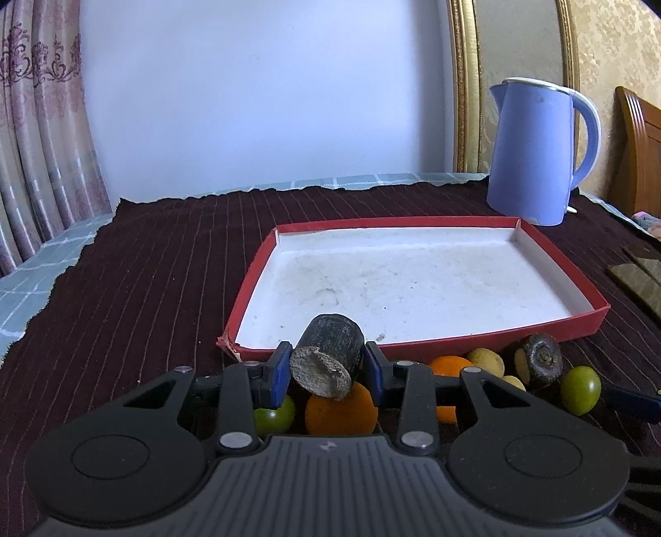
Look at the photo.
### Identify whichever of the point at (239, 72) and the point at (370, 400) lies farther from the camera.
the point at (239, 72)

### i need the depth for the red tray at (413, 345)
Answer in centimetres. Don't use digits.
nineteen centimetres

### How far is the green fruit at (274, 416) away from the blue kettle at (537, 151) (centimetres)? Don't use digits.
forty-eight centimetres

